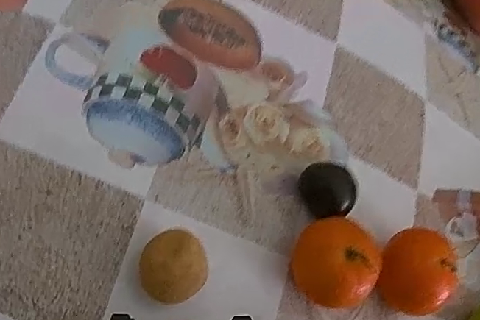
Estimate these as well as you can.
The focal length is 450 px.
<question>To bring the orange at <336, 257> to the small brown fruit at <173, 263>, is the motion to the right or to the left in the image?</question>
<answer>Left.</answer>
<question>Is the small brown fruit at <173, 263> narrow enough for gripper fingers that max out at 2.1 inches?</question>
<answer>Yes.</answer>
